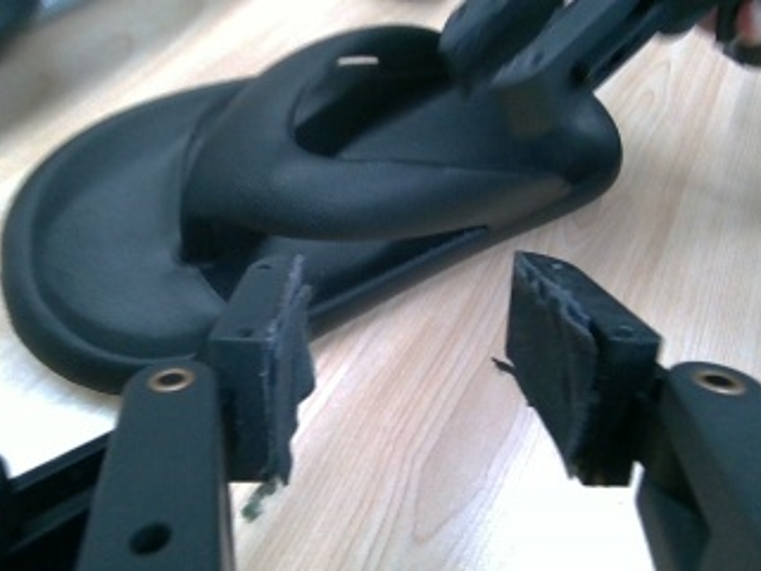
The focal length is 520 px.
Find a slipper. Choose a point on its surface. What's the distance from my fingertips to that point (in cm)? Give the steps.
Where the fingertips would meet: at (402, 294), depth ≈ 11.2 cm
Slipper: at (329, 160), depth ≈ 15.4 cm
Forward = object depth − fingertip depth = 15.4 − 11.2 = 4.2 cm
Right of the fingertips ≈ -1.8 cm
Down from the fingertips ≈ -3.9 cm
Total distance = √(forward² + right² + down²) = √(4.2² + (-1.8)² + (-3.9)²) = 6.0 cm
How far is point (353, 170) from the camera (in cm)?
15.4
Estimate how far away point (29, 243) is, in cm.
15.5
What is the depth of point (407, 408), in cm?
19.1
